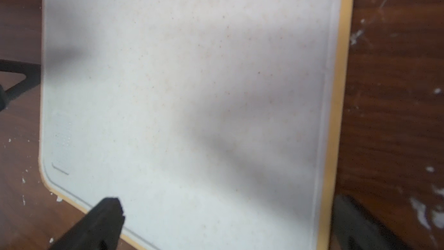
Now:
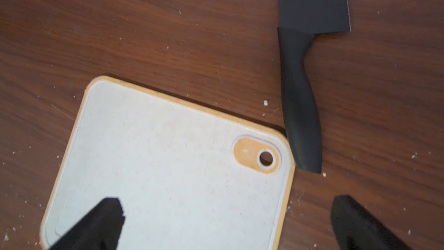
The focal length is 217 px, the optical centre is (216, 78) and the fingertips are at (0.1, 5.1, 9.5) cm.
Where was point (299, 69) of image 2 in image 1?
out of view
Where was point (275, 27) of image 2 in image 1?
out of view
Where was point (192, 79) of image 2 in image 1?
out of view
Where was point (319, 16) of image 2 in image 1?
out of view
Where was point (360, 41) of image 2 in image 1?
out of view
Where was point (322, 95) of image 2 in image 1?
out of view
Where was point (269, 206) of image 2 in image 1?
[311, 37]
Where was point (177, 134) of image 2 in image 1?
out of view
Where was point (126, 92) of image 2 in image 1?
out of view
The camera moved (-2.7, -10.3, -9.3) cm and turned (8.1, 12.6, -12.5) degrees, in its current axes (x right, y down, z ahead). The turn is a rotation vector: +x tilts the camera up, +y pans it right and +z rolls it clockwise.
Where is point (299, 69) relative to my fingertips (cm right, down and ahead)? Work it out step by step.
Match in image 1: out of view, so can't triangulate
Depth by eye ≈ 20.4 cm
Right of the camera = (x - centre x) · depth / focal length = (299 - 216) · 20.4 / 217 = 7.8 cm
Down from the camera = (y - centre y) · depth / focal length = (69 - 78) · 20.4 / 217 = -0.8 cm
Offset = (right, down, depth) - fingertips = (7.8, -0.8, 20.4) - (0.1, 5.1, 9.5) = (7.7, -5.9, 10.9) cm
If I closed now, would that point be between the fingertips? no
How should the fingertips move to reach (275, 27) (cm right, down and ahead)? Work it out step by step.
Match in image 1: out of view, so can't triangulate
Depth by eye ≈ 23.1 cm
Right of the camera ≈ 6.2 cm
Down from the camera ≈ -5.0 cm
Offset = (right, down, depth) - fingertips = (6.2, -5.0, 23.1) - (0.1, 5.1, 9.5) = (6.1, -10.1, 13.6) cm
If I closed now, would that point be between the fingertips? no
